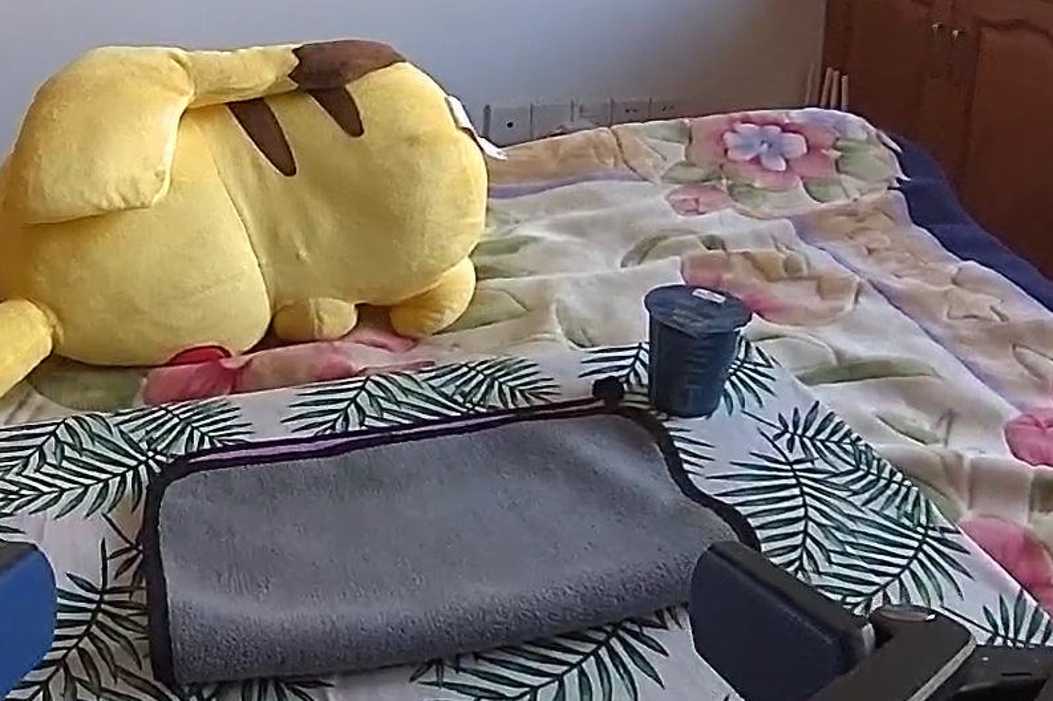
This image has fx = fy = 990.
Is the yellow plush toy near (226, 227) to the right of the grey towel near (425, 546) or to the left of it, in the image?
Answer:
Left
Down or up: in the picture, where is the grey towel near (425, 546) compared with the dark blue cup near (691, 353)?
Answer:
Down
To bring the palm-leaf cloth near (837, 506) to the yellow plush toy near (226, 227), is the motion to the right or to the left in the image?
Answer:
Left
